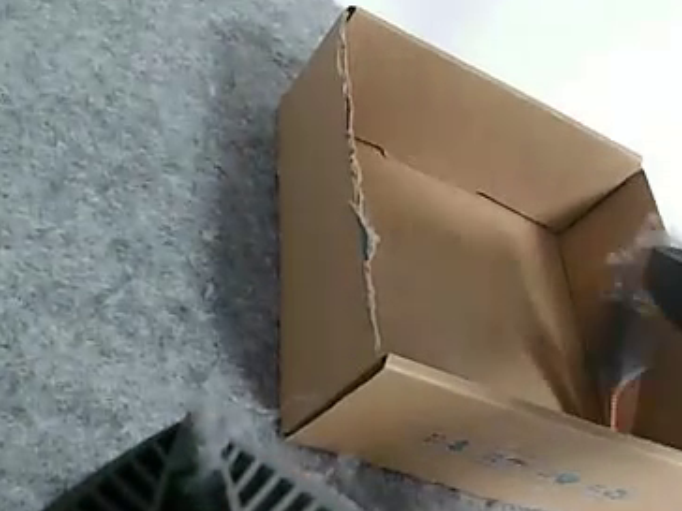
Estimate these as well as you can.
| which nearer point (555, 171) or the box seen at (478, 470) | box seen at (478, 470) |
| distance camera to point (512, 32) (cm) | 41.2 |
| sensor-to-point (8, 231) distance (cm) | 22.3 |
| point (607, 268) depth from viewpoint (cm) | 36.6 |
| depth at point (343, 255) (cm) | 24.2 |
| depth reading for point (368, 356) (cm) | 21.4 |
| point (306, 4) camera distance (cm) | 39.2 |
